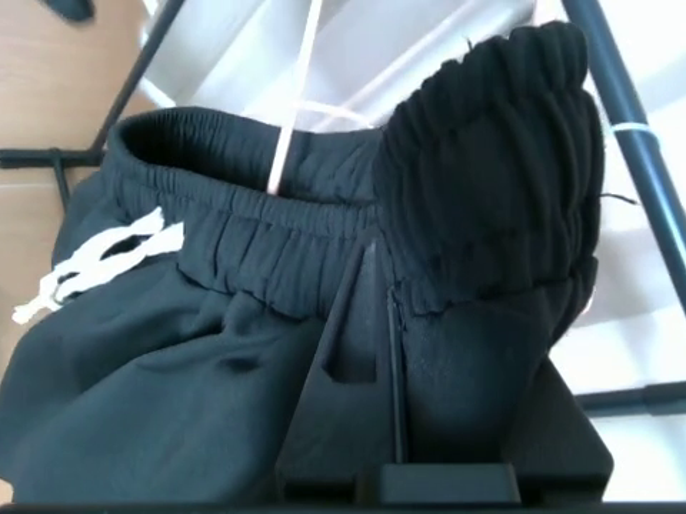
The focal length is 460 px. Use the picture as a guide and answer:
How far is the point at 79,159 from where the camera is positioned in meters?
1.284

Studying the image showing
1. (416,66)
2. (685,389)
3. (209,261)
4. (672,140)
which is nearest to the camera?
(209,261)

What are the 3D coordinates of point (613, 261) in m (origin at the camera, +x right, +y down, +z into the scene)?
(0.351, 0.007, 0.572)

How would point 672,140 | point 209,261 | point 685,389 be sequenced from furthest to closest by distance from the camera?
point 672,140
point 685,389
point 209,261

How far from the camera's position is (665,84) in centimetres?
48.9

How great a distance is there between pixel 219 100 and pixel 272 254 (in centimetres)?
121.2

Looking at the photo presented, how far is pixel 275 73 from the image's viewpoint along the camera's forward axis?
107.3 centimetres

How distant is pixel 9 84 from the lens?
124.7 cm

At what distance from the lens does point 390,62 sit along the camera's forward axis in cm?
81.2

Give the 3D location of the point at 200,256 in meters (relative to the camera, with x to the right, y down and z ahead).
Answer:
(-0.057, 0.000, 0.191)

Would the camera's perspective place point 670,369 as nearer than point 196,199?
No

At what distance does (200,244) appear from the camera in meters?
0.192

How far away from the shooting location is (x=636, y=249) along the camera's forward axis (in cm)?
55.0

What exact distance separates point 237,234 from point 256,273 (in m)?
0.018

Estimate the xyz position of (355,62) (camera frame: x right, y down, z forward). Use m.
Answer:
(0.024, -0.369, 0.878)

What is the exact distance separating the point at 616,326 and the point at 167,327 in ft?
1.878

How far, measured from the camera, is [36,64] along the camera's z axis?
4.268 feet

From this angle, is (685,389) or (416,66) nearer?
(685,389)

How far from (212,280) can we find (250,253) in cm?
2.0

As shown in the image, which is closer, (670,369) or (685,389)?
(685,389)

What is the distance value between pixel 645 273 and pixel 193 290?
55.7 centimetres

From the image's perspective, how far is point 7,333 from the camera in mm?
1086
